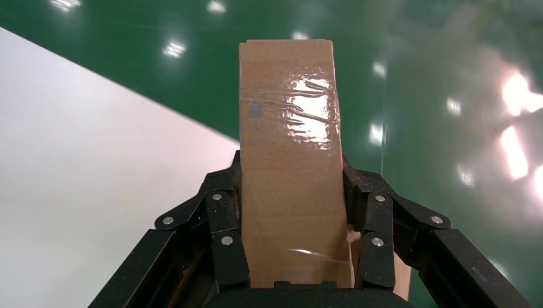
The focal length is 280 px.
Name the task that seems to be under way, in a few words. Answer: Gripping a cardboard box
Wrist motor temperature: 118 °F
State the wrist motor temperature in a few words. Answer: 118 °F
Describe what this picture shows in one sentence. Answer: A black two-fingered gripper holds a brown cardboard item with shiny clear tape on it, above a glossy green surface and a white area.
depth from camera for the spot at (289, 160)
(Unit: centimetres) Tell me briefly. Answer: Close to 14.5 centimeters.
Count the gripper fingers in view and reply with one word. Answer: Two
